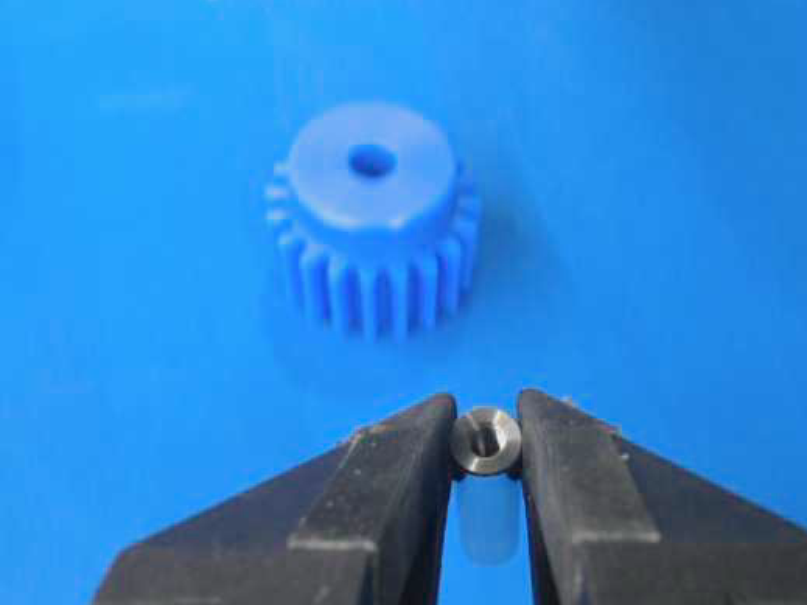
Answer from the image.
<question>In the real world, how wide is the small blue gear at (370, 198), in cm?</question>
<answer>6.2</answer>
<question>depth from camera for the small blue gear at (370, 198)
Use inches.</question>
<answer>11.0</answer>
